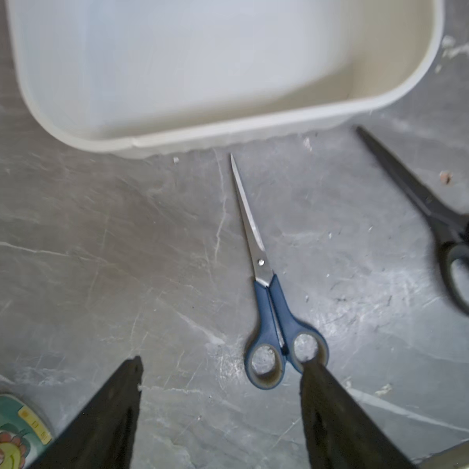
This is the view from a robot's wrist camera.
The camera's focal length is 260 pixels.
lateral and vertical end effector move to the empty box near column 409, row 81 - 108 millimetres right, 90 millimetres up.
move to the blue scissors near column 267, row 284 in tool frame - 40 millimetres right, 44 millimetres down, 105 millimetres forward.
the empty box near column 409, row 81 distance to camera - 148 millimetres.
